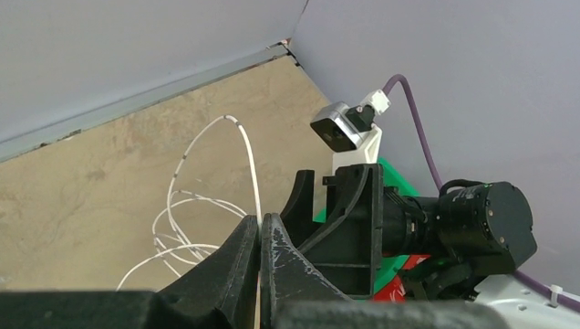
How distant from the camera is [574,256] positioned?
0.547 metres

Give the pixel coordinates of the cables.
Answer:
(230, 118)

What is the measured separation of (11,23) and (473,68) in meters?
0.563

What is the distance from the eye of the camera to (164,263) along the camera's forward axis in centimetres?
49.2

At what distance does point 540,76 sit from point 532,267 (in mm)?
296

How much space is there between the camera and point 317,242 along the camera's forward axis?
289mm

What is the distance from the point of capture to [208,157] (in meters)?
0.586

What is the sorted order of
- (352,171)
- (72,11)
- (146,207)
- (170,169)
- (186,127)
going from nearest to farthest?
(352,171) → (72,11) → (146,207) → (170,169) → (186,127)

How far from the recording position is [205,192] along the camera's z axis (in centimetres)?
55.8

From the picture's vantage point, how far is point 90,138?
53.9 cm

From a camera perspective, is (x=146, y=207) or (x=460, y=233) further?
(x=146, y=207)

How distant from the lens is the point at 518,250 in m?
0.310

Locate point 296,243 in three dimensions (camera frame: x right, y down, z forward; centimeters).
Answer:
(0.6, 7.3, 36.5)

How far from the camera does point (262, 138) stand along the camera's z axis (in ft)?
2.084

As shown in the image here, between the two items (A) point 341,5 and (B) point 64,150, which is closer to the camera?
(B) point 64,150

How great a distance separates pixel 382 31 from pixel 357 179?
1.317 ft

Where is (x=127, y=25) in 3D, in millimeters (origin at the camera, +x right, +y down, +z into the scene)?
(-210, -179, 493)

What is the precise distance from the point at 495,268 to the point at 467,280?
0.029 metres
